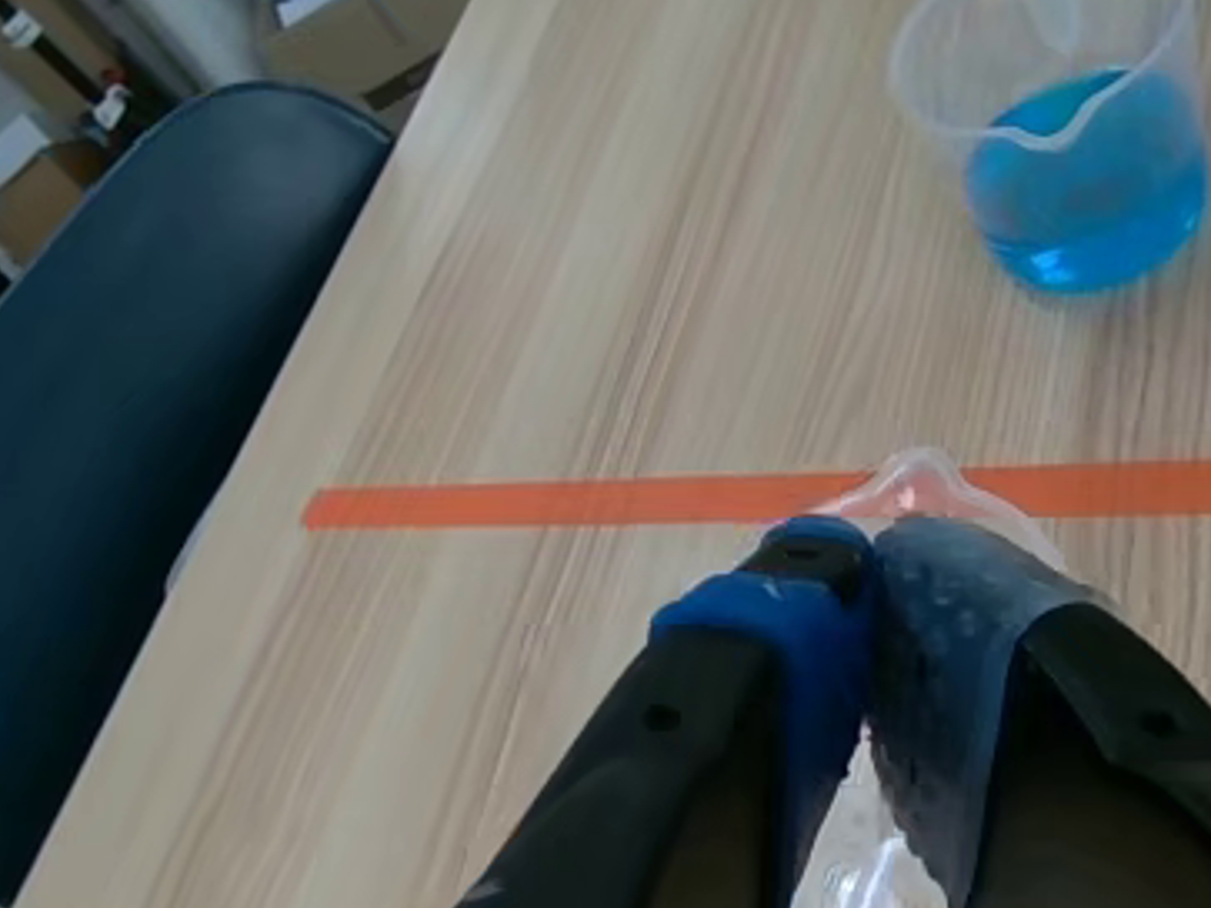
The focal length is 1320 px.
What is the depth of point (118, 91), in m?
1.961
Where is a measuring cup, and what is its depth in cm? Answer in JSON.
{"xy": [1042, 68], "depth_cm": 44.8}
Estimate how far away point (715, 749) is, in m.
0.084
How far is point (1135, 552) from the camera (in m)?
0.384
